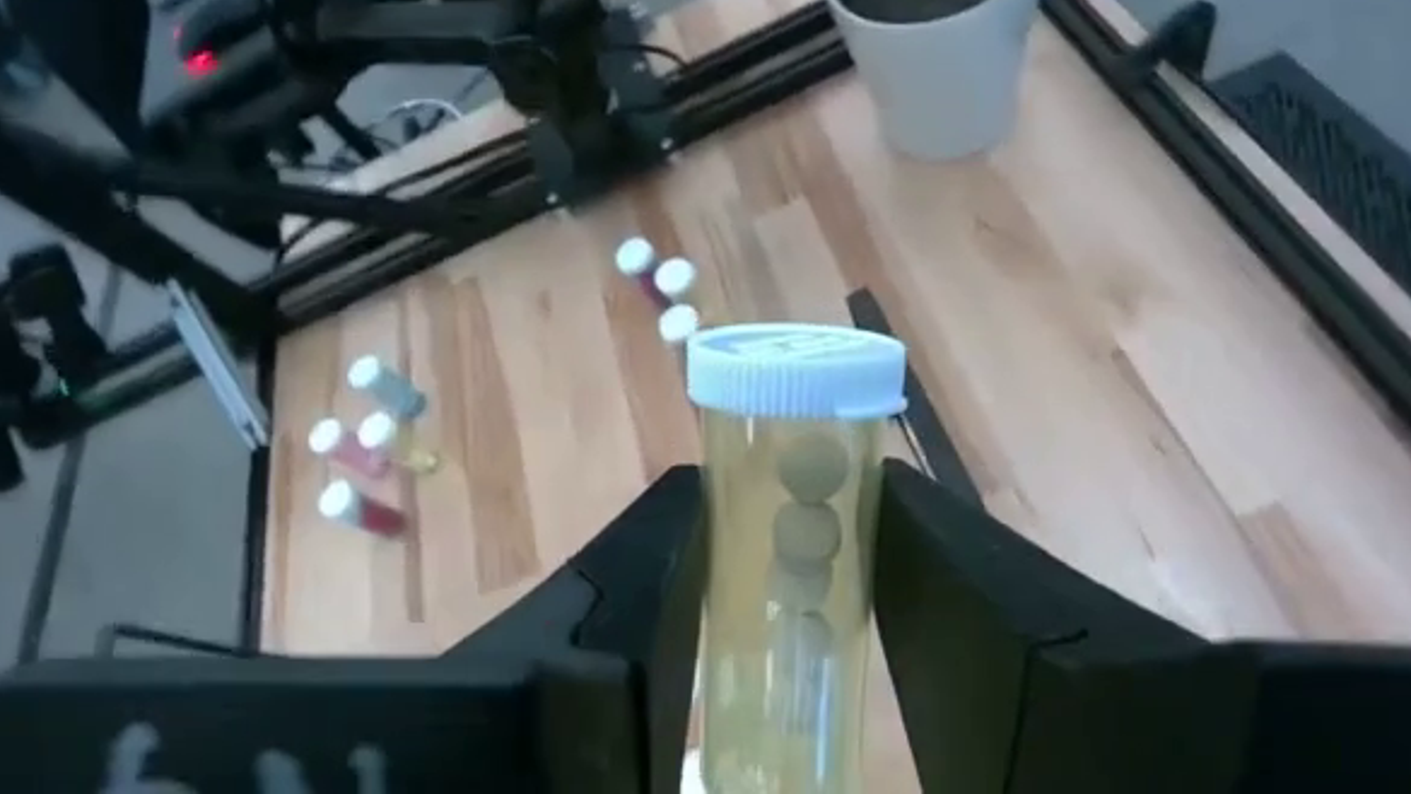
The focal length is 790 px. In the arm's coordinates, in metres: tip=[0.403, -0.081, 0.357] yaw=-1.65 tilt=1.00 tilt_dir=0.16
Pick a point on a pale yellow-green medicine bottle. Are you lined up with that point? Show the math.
Pale yellow-green medicine bottle: pixel (794, 382)
Spot straight below the gripper: (775, 495)
Error right in the picture ≈ 0.009 m
Error up in the picture ≈ 0.003 m
Picture right, in the arm's axes = (cos(yaw), sin(yaw)) = (cos(-1.65), sin(-1.65)) = (-0.079, -0.997)
Picture up, in the arm's axes = (-sin(yaw), cos(yaw)) = (0.997, -0.079)
Move = error right × picture right + error up × picture up = 0.009 × (-0.079, -0.997) + 0.003 × (0.997, -0.079) = (0.002, -0.009) m
Target = tip + move = (0.403, -0.081) + (0.002, -0.009) = (0.405, -0.090) m
Length of the move = √(0.002² + (-0.009)²) = 0.009 m
Lined up (within 0.02 m)? 0.009 < 0.02, so yes
